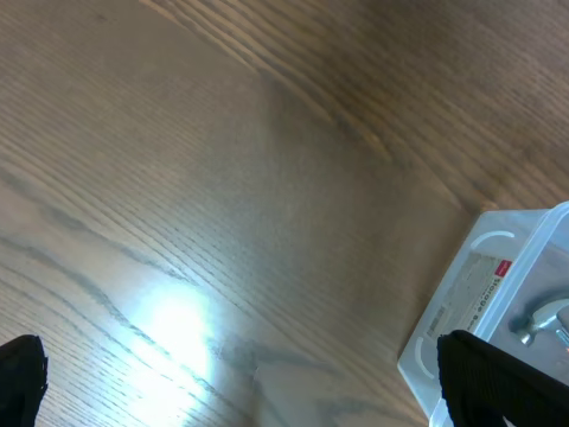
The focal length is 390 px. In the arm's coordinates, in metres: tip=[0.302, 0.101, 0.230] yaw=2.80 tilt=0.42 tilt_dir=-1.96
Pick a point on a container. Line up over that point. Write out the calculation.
Container: pixel (554, 268)
Going straight down, the gripper lands at: (247, 244)
Error right in the image ≈ 0.271 m
Error up in the image ≈ -0.018 m
Image right, in the arm's axes = (cos(yaw), sin(yaw)) = (cos(2.80), sin(2.80)) = (-0.942, 0.335)
Image up, in the arm's axes = (-sin(yaw), cos(yaw)) = (-0.335, -0.942)
Move = error right · image right + error up · image up = 0.271 · (-0.942, 0.335) + (-0.018) · (-0.335, -0.942) = (-0.249, 0.108) m
New position = tip + move = (0.302, 0.101) + (-0.249, 0.108) = (0.053, 0.209) m
Distance to move = √((-0.249)² + 0.108²) = 0.271 m
Lined up before moving (within 0.02 m)? 0.271 ≥ 0.02, so no
